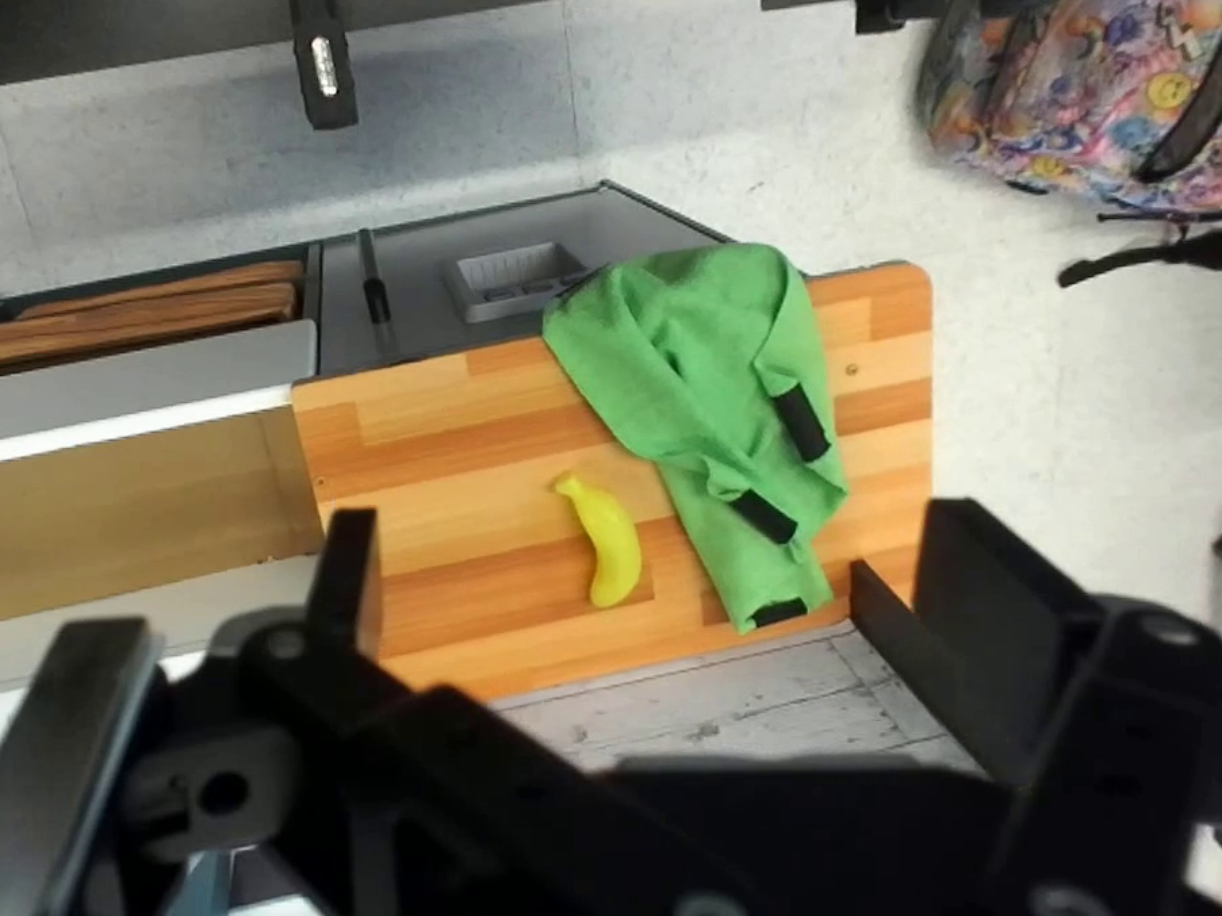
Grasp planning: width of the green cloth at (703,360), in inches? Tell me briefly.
Side to side, the width of the green cloth at (703,360) is about 4.7in.
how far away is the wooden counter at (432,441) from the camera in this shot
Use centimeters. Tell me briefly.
Along the camera's viewing axis, the wooden counter at (432,441) is 59.6cm out.
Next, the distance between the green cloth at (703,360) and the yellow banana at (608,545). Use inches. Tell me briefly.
As the crow flies, the green cloth at (703,360) to the yellow banana at (608,545) is 5.0in.
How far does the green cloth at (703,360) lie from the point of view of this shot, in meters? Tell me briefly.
Along the camera's viewing axis, the green cloth at (703,360) is 0.570m out.
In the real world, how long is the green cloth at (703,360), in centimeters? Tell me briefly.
The actual length of the green cloth at (703,360) is close to 20.1cm.
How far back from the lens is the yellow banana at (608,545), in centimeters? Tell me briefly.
The yellow banana at (608,545) is at a depth of 61.0cm.
